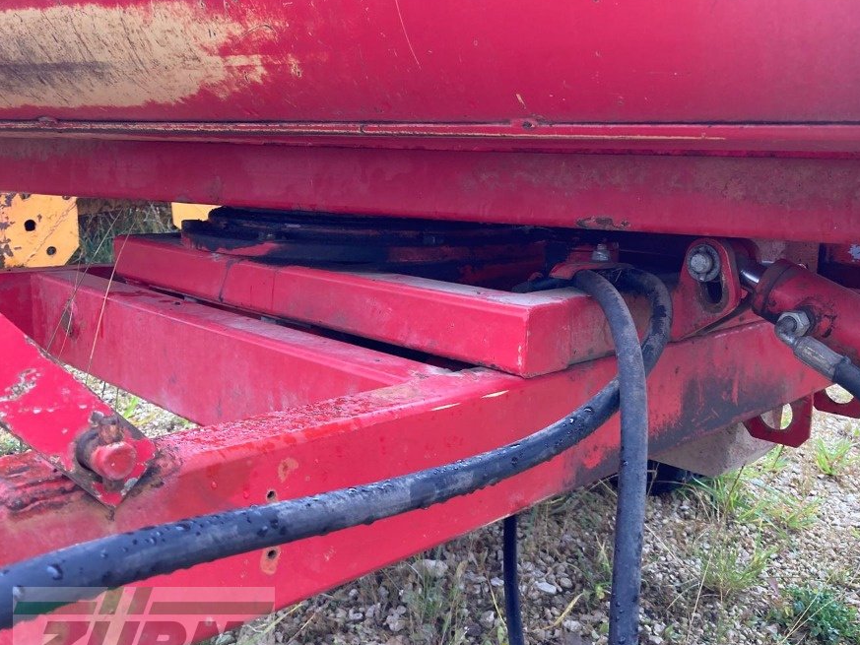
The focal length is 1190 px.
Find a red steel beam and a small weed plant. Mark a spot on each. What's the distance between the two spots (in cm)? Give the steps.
Red steel beam: pixel (388, 307), depth ≈ 134.1 cm
Small weed plant: pixel (824, 619), depth ≈ 177.3 cm
Gap in the image plane ≈ 76.6 cm
Depth gap = 177.3 - 134.1 = 43.2 cm
Total distance = √(gap in the image plane² + depth gap²) = √(76.6² + 43.2²) = 87.9 cm
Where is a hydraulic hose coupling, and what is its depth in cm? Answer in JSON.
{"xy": [806, 345], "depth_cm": 122.9}
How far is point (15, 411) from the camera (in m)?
0.92
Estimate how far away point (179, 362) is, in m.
1.45
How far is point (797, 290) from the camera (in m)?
1.25
